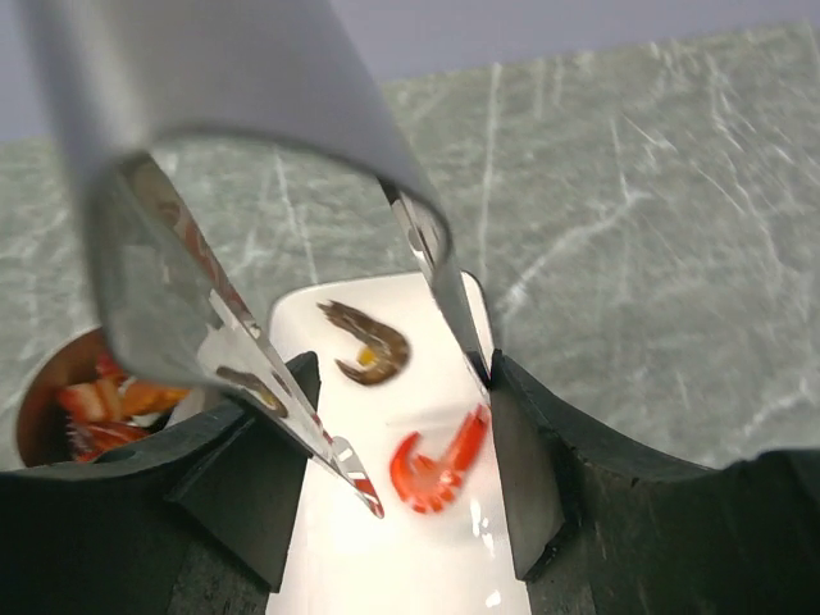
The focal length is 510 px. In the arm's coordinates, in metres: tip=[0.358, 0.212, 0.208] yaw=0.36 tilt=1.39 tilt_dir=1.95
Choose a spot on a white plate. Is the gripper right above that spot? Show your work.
White plate: at (408, 563)
Going straight down, the gripper lands at: (443, 479)
Gap right in the picture ~ -0.023 m
Gap up in the picture ~ -0.046 m
Picture right, in the arm's axes = (cos(yaw), sin(yaw)) = (cos(0.36), sin(0.36)) = (0.936, 0.352)
Picture up, in the arm's axes = (-sin(yaw), cos(yaw)) = (-0.352, 0.936)
Move = gap right * picture right + gap up * picture up = -0.023 * (0.936, 0.352) + (-0.046) * (-0.352, 0.936) = (-0.005, -0.051) m
Goal = tip + move = (0.358, 0.212) + (-0.005, -0.051) = (0.353, 0.161) m
Length of the move = sqrt((-0.005)**2 + (-0.051)**2) = 0.051 m
Lined up (within 0.02 m)? 0.051 >= 0.02, so no
